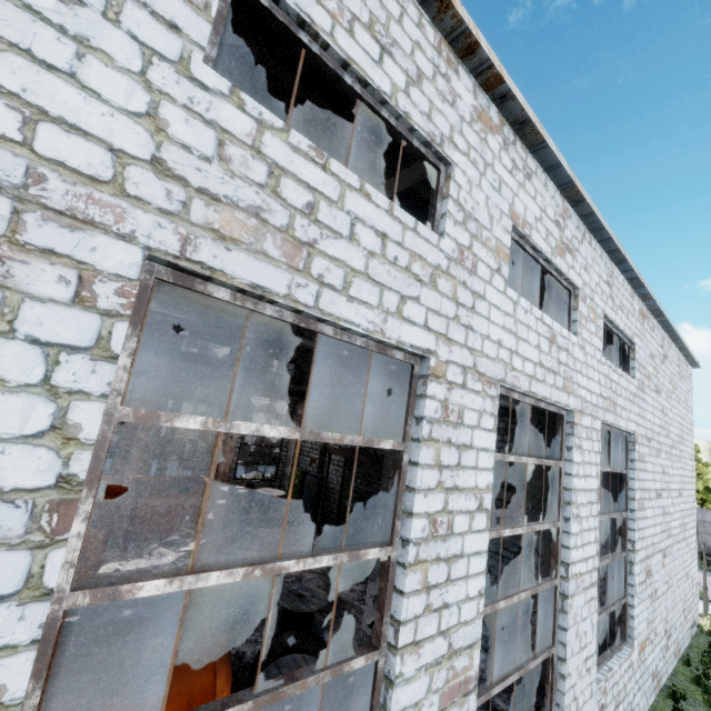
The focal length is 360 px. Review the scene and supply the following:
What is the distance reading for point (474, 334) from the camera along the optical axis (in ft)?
15.4

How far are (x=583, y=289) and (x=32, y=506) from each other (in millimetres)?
8899

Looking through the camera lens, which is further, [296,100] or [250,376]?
[250,376]

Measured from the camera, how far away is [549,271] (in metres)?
6.66

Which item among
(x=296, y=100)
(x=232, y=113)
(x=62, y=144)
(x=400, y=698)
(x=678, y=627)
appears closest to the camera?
(x=62, y=144)

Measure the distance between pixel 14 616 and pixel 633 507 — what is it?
12041 millimetres

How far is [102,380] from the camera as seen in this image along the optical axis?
2070 millimetres

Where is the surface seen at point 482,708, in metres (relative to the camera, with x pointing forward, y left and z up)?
(7.81, -2.79, -7.75)

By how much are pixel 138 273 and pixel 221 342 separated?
19666 mm

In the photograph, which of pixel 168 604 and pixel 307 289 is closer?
pixel 307 289

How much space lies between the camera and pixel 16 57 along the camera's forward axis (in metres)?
1.89

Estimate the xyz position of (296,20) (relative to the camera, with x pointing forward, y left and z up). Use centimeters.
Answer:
(315, 53, 297)

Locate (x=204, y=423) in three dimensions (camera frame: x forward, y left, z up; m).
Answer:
(2.57, 1.09, -0.49)

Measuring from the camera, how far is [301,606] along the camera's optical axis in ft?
31.0

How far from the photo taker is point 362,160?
23.2ft

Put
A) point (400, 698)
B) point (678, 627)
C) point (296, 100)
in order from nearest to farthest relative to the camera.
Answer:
1. point (400, 698)
2. point (296, 100)
3. point (678, 627)

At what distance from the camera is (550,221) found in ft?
21.4

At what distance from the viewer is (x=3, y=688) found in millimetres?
1755

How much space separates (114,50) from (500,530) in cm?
641

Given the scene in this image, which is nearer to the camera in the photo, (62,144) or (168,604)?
(62,144)

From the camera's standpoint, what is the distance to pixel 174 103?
240 cm

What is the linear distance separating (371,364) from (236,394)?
57.5 feet

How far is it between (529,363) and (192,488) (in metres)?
15.0
